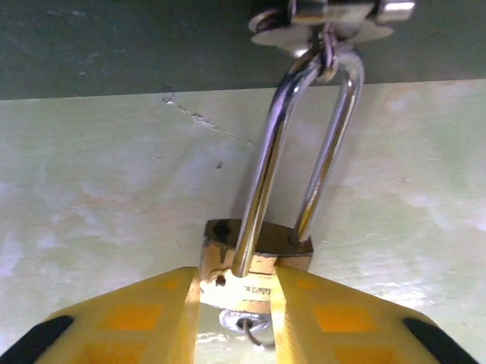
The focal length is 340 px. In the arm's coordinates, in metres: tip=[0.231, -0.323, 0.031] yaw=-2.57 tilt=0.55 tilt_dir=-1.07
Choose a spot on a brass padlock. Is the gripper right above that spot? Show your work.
Brass padlock: at (253, 248)
Spot straight below the gripper: (235, 263)
Gap right in the image ≈ 0.003 m
Gap up in the image ≈ 0.007 m
Image right, in the arm's axes = (cos(yaw), sin(yaw)) = (cos(-2.57), sin(-2.57)) = (-0.841, -0.541)
Image up, in the arm's axes = (-sin(yaw), cos(yaw)) = (0.541, -0.841)
Move = gap right × image right + gap up × image up = 0.003 × (-0.841, -0.541) + 0.007 × (0.541, -0.841) = (0.001, -0.008) m
Goal = tip + move = (0.231, -0.323) + (0.001, -0.008) = (0.232, -0.331) m
Distance to move = √(0.001² + (-0.008)²) = 0.008 m
Lined up (within 0.02 m)? 0.008 < 0.02, so yes
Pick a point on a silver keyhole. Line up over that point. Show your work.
Silver keyhole: at (249, 325)
Spot straight below the gripper: (235, 263)
Gap right in the image ≈ 0.005 m
Gap up in the image ≈ -0.024 m
Image right, in the arm's axes = (cos(yaw), sin(yaw)) = (cos(-2.57), sin(-2.57)) = (-0.841, -0.541)
Image up, in the arm's axes = (-sin(yaw), cos(yaw)) = (0.541, -0.841)
Move = gap right × image right + gap up × image up = 0.005 × (-0.841, -0.541) + (-0.024) × (0.541, -0.841) = (-0.017, 0.017) m
Goal = tip + move = (0.231, -0.323) + (-0.017, 0.017) = (0.214, -0.306) m
Distance to move = √((-0.017)² + 0.017²) = 0.024 m
Lined up before the move (within 0.02 m)? 0.024 ≥ 0.02, so no
